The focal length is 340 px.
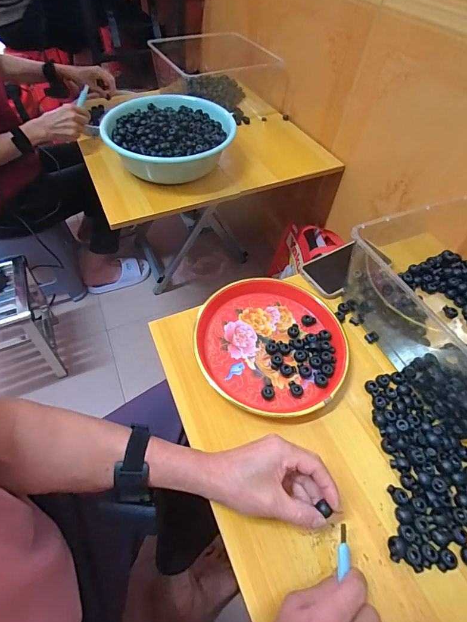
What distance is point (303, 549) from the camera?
1.345ft

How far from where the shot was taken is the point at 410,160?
2.251 feet

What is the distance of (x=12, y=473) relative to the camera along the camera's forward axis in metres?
0.337

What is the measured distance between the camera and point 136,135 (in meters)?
0.663

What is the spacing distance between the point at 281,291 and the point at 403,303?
194 millimetres

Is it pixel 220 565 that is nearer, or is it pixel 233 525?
pixel 233 525

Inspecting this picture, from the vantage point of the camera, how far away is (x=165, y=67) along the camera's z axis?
883 millimetres

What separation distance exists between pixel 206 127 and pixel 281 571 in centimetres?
75.6

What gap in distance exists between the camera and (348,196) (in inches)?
33.83

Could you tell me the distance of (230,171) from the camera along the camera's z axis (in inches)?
30.85

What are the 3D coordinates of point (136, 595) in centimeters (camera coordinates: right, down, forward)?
(-17.3, 48.7, 64.9)

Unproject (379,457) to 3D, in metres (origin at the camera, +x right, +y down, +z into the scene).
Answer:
(0.178, 0.176, 0.467)

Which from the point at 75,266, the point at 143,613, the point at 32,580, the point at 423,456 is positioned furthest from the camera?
the point at 75,266

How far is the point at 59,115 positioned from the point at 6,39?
66.0cm

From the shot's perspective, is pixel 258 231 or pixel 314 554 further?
pixel 258 231

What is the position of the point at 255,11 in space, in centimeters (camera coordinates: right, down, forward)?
(6.0, -82.1, 85.7)

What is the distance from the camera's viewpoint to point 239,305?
571 mm

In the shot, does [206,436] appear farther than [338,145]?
No

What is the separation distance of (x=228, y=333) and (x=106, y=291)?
2.298 ft

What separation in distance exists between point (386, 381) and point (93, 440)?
0.388 m

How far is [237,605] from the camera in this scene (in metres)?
0.762

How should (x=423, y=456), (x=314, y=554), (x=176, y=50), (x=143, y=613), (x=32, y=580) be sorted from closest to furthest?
(x=32, y=580) < (x=314, y=554) < (x=423, y=456) < (x=143, y=613) < (x=176, y=50)

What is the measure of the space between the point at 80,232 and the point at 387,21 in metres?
1.040
